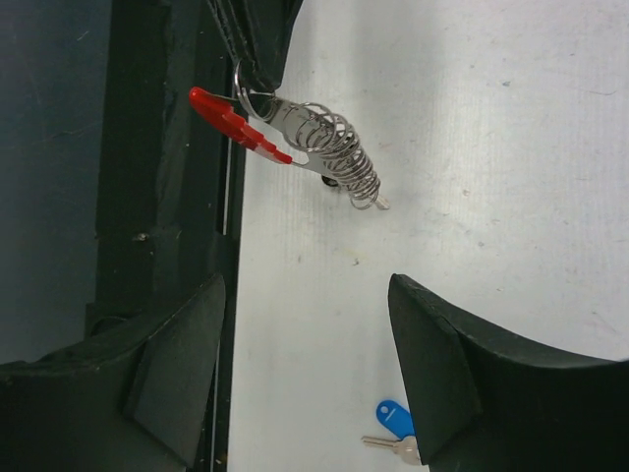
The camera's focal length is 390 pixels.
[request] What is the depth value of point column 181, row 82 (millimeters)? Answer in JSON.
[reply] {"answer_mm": 377}
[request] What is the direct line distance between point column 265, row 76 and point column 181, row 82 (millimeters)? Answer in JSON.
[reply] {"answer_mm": 276}
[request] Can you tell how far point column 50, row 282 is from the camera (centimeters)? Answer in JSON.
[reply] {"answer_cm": 40.0}
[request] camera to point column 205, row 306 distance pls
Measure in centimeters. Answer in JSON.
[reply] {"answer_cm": 12.8}
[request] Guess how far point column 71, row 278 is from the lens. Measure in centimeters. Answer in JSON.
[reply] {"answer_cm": 39.4}
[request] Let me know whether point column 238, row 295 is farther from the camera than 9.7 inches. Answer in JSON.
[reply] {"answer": true}
